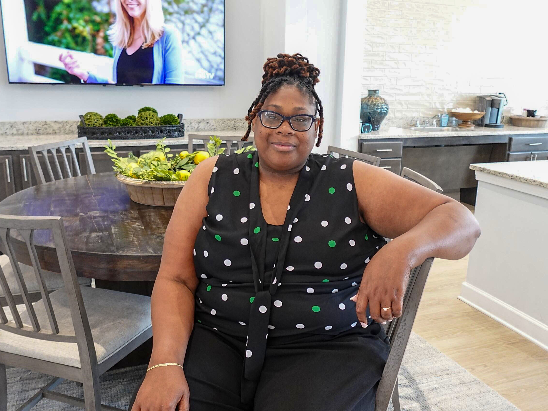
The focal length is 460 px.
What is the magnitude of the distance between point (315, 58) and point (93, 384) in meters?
2.82

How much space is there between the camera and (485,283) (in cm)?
269

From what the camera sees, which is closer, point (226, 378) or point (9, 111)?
point (226, 378)

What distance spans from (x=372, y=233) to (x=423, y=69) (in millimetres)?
3948

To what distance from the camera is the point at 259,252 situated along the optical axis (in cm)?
121

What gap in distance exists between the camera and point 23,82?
11.5ft

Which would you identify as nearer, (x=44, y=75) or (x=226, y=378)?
(x=226, y=378)

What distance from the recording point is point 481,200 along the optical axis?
2682 millimetres

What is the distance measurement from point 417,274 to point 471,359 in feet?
4.68

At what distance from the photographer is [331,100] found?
368cm

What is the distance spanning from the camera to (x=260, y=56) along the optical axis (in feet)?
13.5

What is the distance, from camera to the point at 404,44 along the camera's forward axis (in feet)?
15.0

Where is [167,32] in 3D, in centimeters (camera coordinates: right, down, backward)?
(-86, -139, -373)

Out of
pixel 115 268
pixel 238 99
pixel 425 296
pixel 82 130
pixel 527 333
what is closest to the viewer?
pixel 115 268

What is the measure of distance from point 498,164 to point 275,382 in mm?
2205

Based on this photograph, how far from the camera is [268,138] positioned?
127cm

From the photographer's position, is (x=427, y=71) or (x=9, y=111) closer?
(x=9, y=111)

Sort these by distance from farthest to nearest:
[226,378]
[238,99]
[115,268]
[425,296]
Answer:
[238,99] > [425,296] > [115,268] > [226,378]

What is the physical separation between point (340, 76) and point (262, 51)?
860 millimetres

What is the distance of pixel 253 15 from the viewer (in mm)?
4012

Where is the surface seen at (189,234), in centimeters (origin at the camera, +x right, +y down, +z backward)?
(-23, 8, -129)

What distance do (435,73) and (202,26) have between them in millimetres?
2467

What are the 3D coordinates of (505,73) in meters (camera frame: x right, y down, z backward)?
(2.56, -1.45, -5.10)
